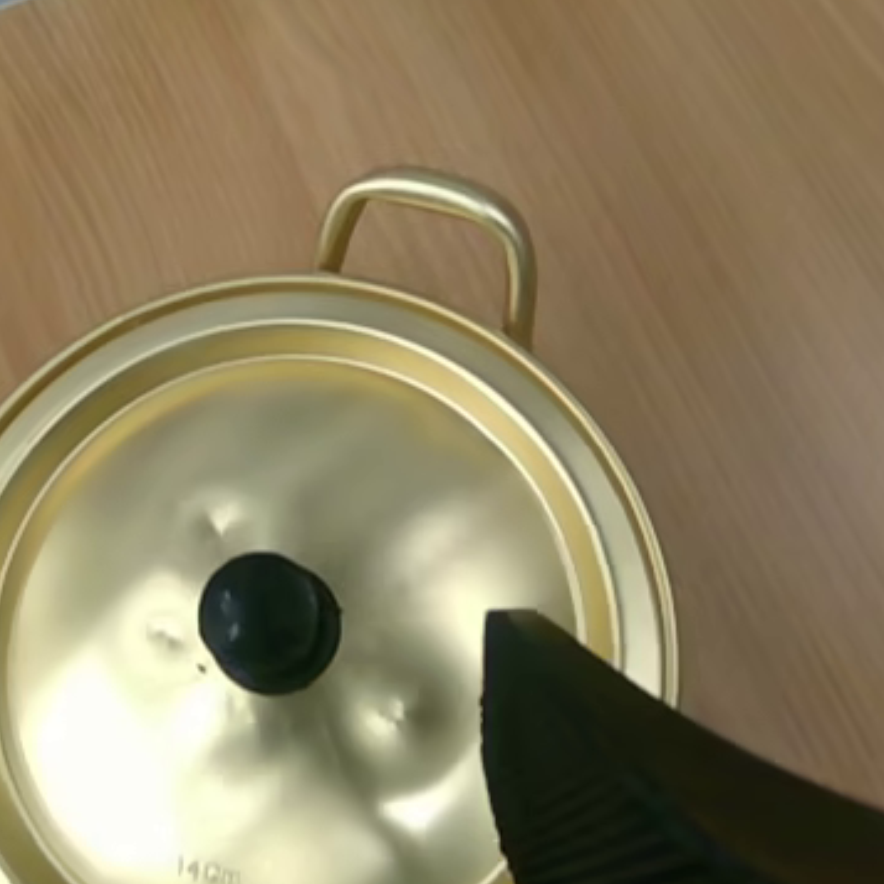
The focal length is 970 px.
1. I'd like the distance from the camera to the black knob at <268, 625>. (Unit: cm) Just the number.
18.5
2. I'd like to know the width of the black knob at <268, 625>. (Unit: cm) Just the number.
3.0
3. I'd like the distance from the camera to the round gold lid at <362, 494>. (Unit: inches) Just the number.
8.8
